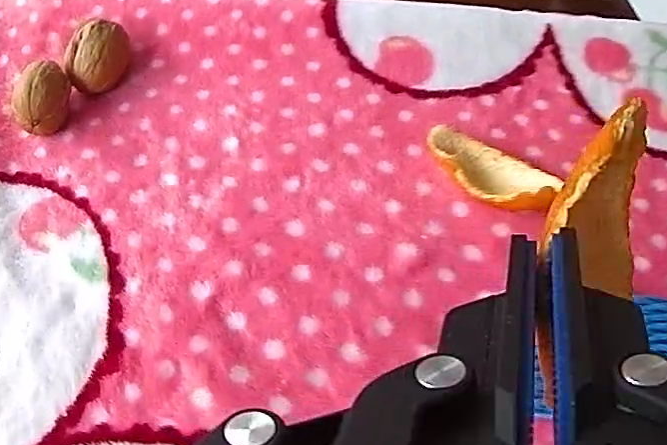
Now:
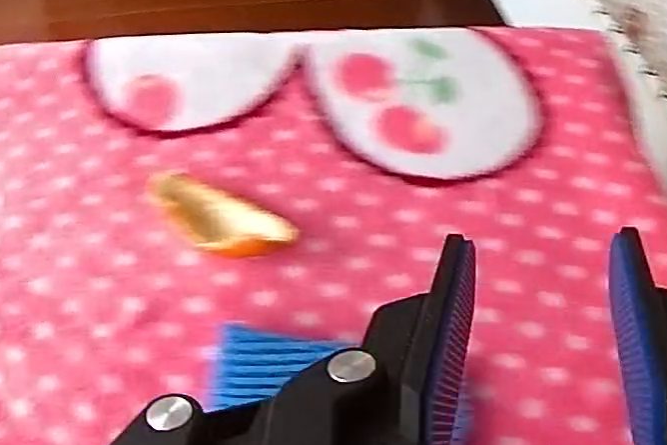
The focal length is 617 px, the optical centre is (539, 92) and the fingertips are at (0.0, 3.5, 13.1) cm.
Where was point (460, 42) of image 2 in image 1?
out of view
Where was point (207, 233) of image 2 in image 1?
[484, 187]
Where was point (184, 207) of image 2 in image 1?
[461, 161]
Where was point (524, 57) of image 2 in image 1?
out of view
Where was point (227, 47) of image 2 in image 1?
[477, 19]
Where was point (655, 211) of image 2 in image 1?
out of view
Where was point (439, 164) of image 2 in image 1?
out of view
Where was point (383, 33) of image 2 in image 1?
[618, 22]
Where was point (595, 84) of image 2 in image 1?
out of view
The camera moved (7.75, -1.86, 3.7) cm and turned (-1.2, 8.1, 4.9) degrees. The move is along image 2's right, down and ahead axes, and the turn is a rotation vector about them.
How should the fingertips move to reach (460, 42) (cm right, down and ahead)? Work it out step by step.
In image 1: out of view, so can't triangulate
Depth by eye ≈ 34.1 cm
Right of the camera = (x − centre x) × depth ÷ focal length = (460 − 539) × 34.1 ÷ 617 = -4.4 cm
Down from the camera = (y − centre y) × depth ÷ focal length = (42 − 92) × 34.1 ÷ 617 = -2.8 cm
From the fingertips = (right, down, depth) − fingertips = (-4.4, -2.8, 34.1) − (0.0, 3.5, 13.1) = (-4.4, -6.3, 21.0) cm
Would closing now pinch that exact spot? no
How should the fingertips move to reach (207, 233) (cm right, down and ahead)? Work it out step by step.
In image 1: (484, 187)
Lens distortion: too large to triangulate
Depth by eye ≈ 21.7 cm
Right of the camera ≈ -13.4 cm
Down from the camera ≈ 5.7 cm
From the fingertips = (right, down, depth) − fingertips = (-13.4, 5.7, 21.7) − (0.0, 3.5, 13.1) = (-13.4, 2.2, 8.6) cm
Would closing now pinch that exact spot? no
